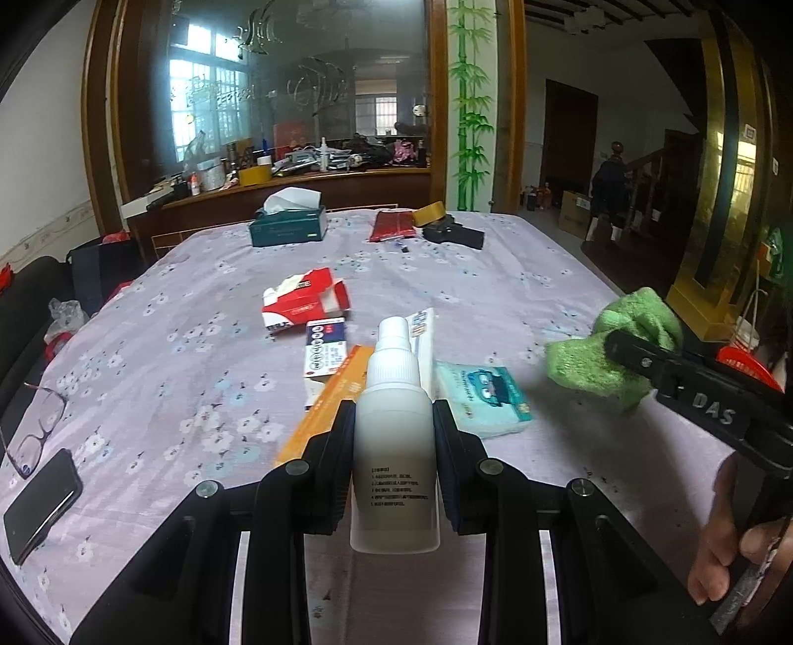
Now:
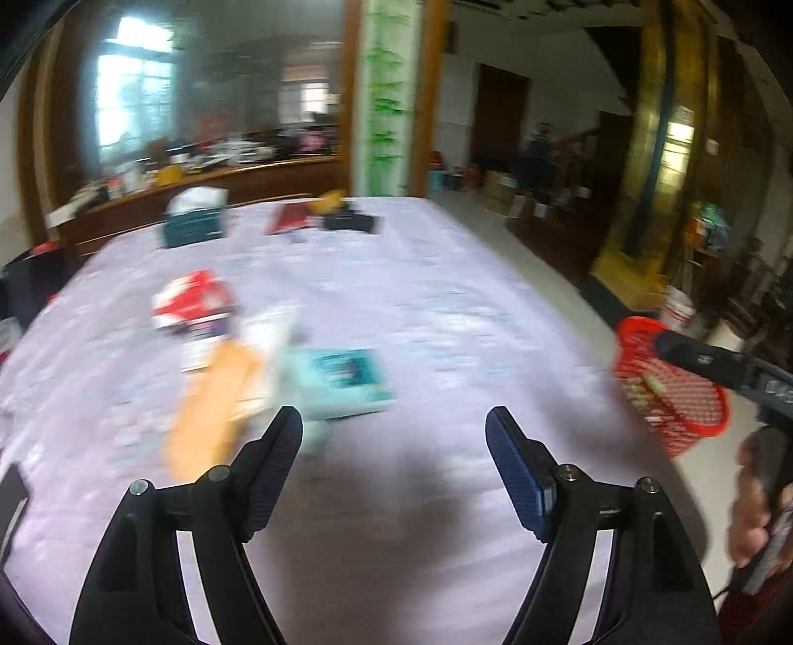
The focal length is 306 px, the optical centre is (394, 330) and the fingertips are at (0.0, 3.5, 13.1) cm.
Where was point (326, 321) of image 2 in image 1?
[455, 334]
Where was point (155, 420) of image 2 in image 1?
[256, 428]
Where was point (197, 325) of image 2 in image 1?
[309, 328]
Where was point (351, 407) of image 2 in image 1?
[504, 426]
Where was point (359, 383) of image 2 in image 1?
[507, 401]
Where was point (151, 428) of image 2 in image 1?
[252, 437]
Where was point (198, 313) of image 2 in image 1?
[310, 315]
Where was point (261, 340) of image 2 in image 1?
[413, 351]
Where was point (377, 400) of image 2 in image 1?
[527, 419]
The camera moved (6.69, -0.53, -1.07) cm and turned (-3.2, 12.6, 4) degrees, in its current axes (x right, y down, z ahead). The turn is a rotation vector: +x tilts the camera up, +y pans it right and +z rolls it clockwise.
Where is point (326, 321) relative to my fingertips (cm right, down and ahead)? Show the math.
Match in image 1: (455, 334)
Lens distortion: small
With the camera's turn undone = (455, 334) rotated by (3.2, -12.6, -4) degrees = (387, 315)
Shift in x = 387 - 326 = 61 px
Pixels from centre = 387 - 394 = -7 px
Depth = (focal length × move right - pixels from centre × move ahead) / shift = (306 × 6.69 - (-7) × (-1.07)) / 61 = (2047.14 - 7.49) / 61 = 2039.65 / 61 = 33.4 cm
Right of the camera ≈ -7.6 cm
Down from the camera ≈ -1.0 cm
Offset = (right, down, depth) - fingertips = (-7.6, -1.0, 33.4) - (0.0, 3.5, 13.1) = (-7.6, -4.5, 20.3) cm
Between the fingers? no
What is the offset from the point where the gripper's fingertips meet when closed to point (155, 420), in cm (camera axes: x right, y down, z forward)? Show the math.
Match in image 1: (256, 428)
Lens distortion: too large to triangulate
Depth ≈ 20.4 cm
Right of the camera ≈ -21.7 cm
Down from the camera ≈ 8.2 cm
Offset = (right, down, depth) - fingertips = (-21.7, 8.2, 20.4) - (0.0, 3.5, 13.1) = (-21.7, 4.7, 7.3) cm
Between the fingers? no
